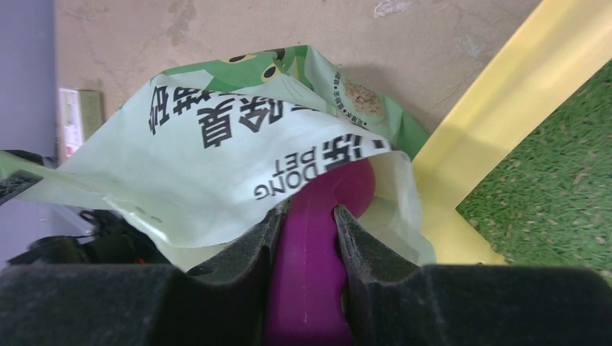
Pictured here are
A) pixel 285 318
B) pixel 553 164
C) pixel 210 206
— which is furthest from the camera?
pixel 553 164

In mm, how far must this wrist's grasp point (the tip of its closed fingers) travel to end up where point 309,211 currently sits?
28

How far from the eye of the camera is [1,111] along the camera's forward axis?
53.9cm

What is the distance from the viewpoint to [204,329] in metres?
0.05

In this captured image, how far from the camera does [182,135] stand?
16.5 cm

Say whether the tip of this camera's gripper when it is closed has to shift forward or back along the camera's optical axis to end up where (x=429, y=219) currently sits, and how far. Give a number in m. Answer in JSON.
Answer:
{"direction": "forward", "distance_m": 0.040}

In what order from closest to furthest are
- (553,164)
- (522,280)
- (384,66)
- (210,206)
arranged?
(522,280) < (210,206) < (553,164) < (384,66)

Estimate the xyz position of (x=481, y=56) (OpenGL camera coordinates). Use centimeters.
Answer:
(13.5, 9.7, -24.7)

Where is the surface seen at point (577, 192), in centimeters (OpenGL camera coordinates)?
(19.8, -1.0, -23.1)

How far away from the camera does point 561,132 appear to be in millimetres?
229

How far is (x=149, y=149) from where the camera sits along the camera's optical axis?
178 millimetres

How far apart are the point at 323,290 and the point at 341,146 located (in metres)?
0.06

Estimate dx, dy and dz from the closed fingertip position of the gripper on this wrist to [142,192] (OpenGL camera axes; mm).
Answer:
(-89, 8, -17)

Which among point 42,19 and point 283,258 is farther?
point 42,19

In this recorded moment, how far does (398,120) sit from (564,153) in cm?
12.4

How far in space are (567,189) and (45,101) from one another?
796mm

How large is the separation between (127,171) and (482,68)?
26.7cm

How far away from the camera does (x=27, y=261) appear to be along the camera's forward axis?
389mm

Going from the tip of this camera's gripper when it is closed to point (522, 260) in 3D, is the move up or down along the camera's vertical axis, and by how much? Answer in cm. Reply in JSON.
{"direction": "down", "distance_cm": 5.3}

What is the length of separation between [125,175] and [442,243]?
197 mm

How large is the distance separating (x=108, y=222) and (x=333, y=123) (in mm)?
547

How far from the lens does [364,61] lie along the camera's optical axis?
29.0cm

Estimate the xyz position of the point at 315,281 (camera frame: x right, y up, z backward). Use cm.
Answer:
(0.1, -2.9, -8.9)

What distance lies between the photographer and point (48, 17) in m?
0.54

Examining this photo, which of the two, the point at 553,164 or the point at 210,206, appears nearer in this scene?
the point at 210,206

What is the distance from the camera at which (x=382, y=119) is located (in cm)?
23.5
